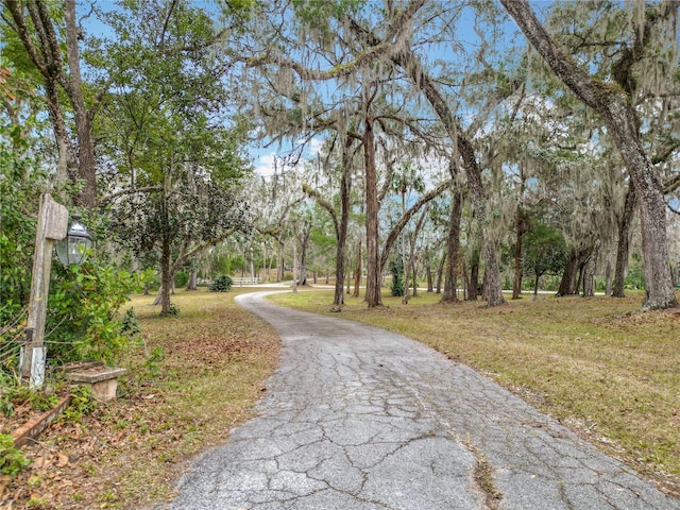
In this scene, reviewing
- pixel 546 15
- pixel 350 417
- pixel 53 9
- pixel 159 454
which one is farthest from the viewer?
pixel 546 15

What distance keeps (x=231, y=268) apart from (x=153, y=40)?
1640 inches

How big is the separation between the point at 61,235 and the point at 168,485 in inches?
98.7

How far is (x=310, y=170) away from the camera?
2130cm

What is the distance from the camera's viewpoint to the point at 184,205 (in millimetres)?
13594

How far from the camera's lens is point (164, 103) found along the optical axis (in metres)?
10.1

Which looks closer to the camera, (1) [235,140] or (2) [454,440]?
(2) [454,440]

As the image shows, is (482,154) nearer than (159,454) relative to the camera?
No

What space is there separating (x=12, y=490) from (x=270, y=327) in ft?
29.9

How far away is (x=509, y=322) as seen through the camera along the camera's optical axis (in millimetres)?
10727

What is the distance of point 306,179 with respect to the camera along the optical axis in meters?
20.0

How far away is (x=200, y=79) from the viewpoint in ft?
32.2

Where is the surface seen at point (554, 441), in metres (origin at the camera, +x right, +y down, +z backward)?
(1.70, 1.48, -3.24)

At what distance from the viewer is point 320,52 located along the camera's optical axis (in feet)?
37.2

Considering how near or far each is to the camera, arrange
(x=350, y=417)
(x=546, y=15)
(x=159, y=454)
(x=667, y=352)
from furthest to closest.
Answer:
(x=546, y=15) → (x=667, y=352) → (x=350, y=417) → (x=159, y=454)

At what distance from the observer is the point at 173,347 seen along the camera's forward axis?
8.17 m

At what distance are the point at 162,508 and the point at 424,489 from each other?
1547mm

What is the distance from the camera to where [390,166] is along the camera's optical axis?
18859 millimetres

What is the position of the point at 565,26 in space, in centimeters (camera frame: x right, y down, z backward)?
(633, -642, -1144)

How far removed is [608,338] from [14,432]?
9.18 meters

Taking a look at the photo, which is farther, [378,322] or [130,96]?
[378,322]

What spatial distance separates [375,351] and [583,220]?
1510cm

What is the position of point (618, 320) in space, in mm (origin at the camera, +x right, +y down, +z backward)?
(6329, 1483, -9250)
